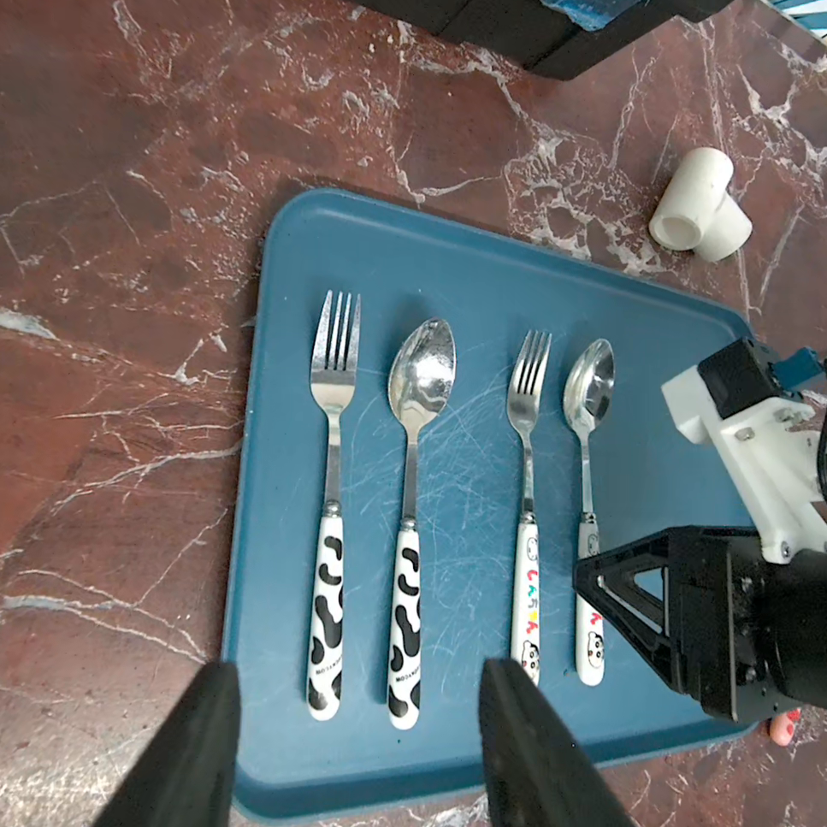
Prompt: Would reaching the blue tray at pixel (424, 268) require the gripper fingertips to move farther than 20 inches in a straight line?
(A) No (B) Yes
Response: (A) No

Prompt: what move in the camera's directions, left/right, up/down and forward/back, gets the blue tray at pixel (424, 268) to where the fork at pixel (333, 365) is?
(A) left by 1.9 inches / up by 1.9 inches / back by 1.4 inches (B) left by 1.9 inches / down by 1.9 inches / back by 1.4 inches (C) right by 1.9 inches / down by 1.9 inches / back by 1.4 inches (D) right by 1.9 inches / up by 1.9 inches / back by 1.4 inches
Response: (B) left by 1.9 inches / down by 1.9 inches / back by 1.4 inches

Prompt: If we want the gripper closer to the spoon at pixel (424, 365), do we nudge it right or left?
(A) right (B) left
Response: (A) right

